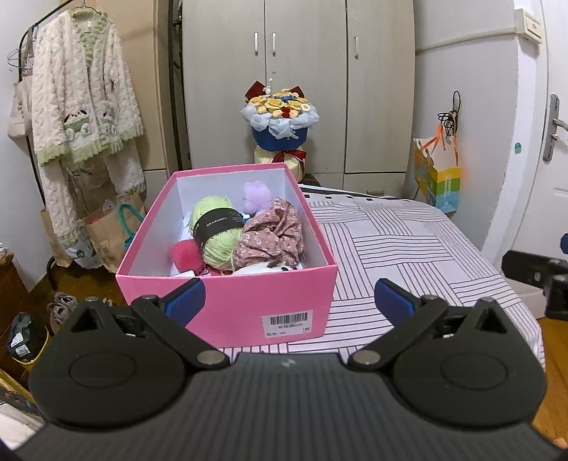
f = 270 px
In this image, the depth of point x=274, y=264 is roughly 28 cm.
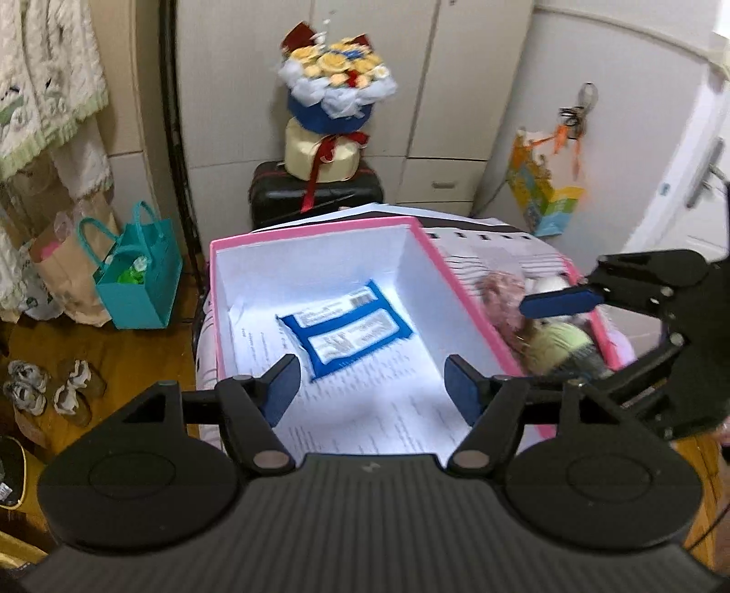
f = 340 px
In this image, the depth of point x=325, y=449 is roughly 27 cm.
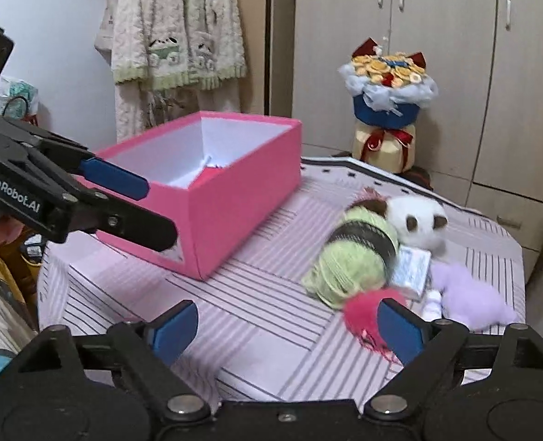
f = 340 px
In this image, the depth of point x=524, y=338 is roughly 7 cm.
